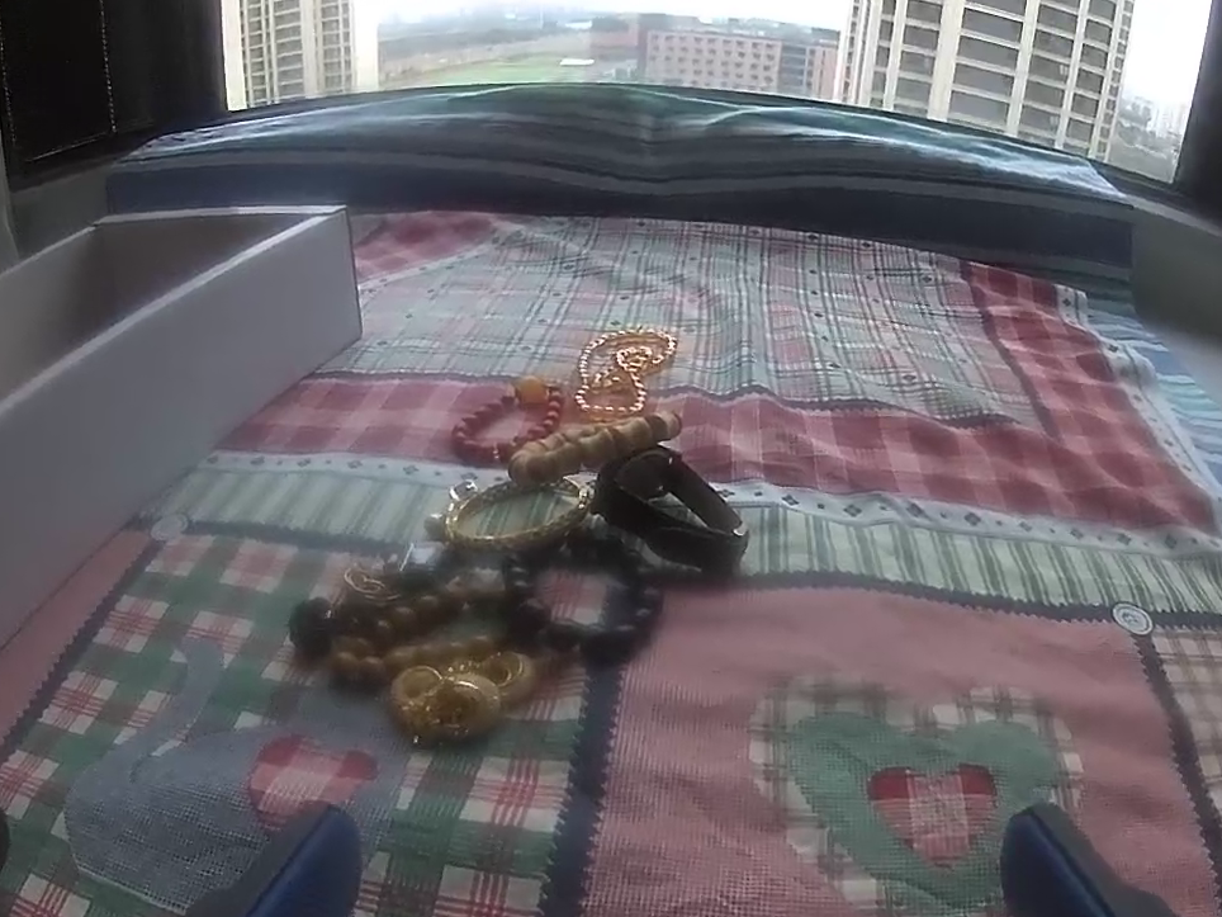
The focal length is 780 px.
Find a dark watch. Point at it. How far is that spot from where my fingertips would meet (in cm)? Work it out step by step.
Where the fingertips would meet: pixel (683, 789), depth: about 12.9 cm
Dark watch: pixel (630, 491), depth: about 34.1 cm
Ahead = object depth - fingertip depth = 34.1 - 12.9 = 21.2 cm
Right of the fingertips: about -2.1 cm
Down from the fingertips: about -7.3 cm
Total distance = sqrt(ahead^2 + right^2 + down^2) = sqrt(21.2^2 + (-2.1)^2 + (-7.3)^2) = 22.5 cm
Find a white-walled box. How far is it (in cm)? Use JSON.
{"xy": [18, 445], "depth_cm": 25.8}
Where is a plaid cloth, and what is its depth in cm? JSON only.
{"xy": [1004, 587], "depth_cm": 34.4}
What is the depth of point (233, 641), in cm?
28.9
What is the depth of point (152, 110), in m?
0.754
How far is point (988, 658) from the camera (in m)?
0.306
